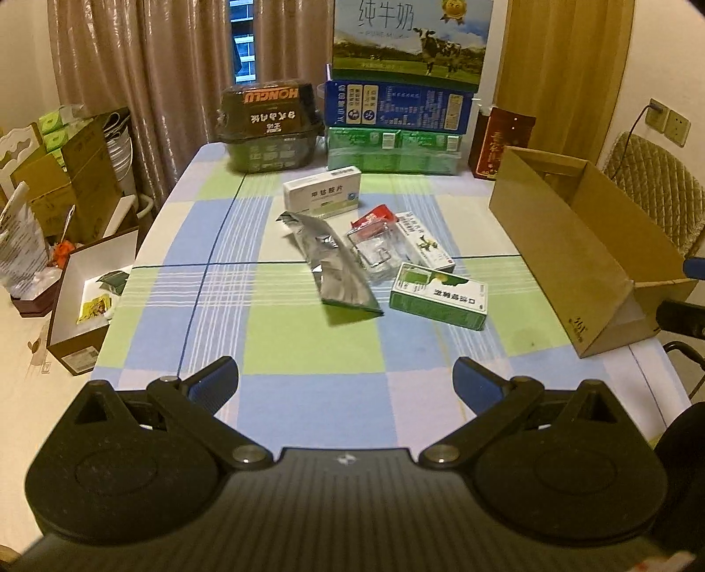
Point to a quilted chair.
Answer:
(657, 194)

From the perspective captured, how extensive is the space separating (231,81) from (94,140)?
67.9 centimetres

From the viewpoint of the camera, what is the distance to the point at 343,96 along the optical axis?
52.0 cm

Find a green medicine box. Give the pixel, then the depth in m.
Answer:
(439,296), 0.367 m

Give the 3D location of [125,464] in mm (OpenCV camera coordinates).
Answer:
(-44, 37, 47)

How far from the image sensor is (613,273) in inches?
10.70

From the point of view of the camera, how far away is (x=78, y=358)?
52.3 centimetres

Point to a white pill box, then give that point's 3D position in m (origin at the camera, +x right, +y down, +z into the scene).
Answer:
[322,196], at (-0.036, -0.126, 0.482)

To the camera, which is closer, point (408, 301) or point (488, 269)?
point (408, 301)

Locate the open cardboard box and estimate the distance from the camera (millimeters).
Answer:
[569, 251], 349 millimeters

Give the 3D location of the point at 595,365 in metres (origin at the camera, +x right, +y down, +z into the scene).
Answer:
(0.322, 0.110, 0.324)

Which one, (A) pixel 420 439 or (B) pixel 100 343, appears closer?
(A) pixel 420 439

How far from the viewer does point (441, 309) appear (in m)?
0.367

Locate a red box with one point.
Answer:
[500, 143]

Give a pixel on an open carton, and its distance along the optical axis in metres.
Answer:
(84, 299), 0.689 metres

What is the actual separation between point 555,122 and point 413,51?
1.968ft

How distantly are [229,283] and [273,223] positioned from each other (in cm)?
13.5

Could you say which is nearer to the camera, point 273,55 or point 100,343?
point 100,343

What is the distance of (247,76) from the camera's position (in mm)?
1315

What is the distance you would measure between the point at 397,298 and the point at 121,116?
151.6 cm

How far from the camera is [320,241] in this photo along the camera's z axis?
386 millimetres

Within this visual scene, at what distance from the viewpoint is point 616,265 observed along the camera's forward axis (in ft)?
0.871

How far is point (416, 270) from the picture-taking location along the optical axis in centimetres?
39.9
